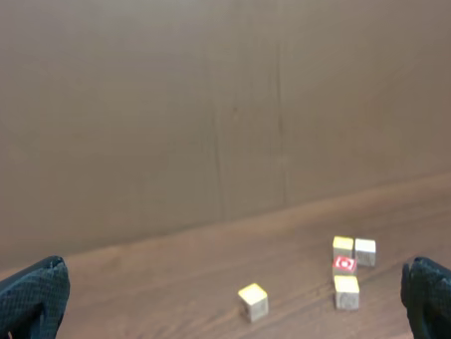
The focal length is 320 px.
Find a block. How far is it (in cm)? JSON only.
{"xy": [254, 297], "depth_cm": 43.7}
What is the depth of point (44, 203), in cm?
61.5
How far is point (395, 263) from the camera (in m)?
0.517
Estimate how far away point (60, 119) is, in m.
0.583
